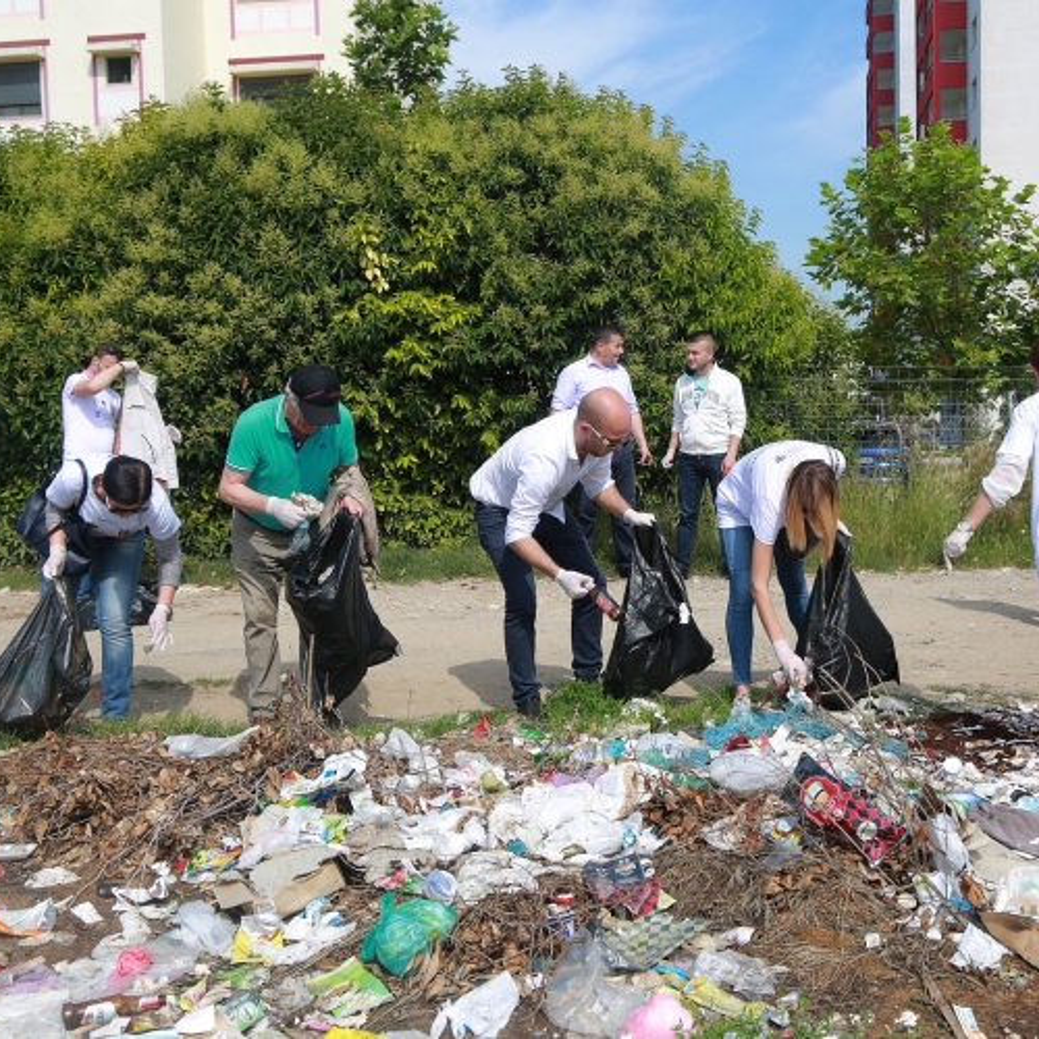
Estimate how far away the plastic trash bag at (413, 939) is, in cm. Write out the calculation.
Edge pixels: (427, 898), (392, 975)
Actual span ≈ 23.3 cm
Span in the image = √((427 − 392)² + (975 − 898)²) = 85 px
Focal length ≈ 1260 px
Depth = focal length × actual span ÷ span in the image = 1260 × 23.3 ÷ 85 = 345.4 cm
